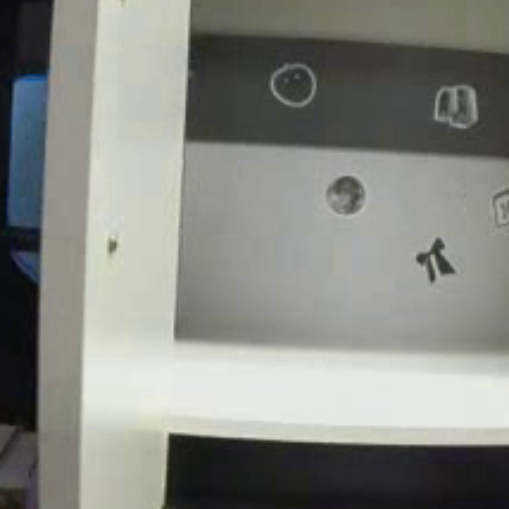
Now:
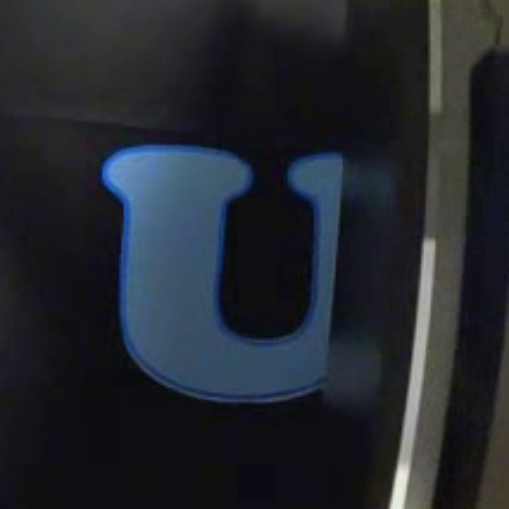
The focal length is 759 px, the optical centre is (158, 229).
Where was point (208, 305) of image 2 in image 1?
hidden
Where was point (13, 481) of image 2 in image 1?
out of view
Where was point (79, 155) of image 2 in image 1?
out of view
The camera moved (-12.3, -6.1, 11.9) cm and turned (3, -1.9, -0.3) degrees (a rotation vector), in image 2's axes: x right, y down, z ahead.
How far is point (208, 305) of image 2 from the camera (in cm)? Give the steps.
Match in image 1: hidden, so can't triangulate
Depth ≈ 84.7 cm
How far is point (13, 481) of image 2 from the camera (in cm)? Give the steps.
Match in image 1: out of view, so can't triangulate
Depth ≈ 84.9 cm
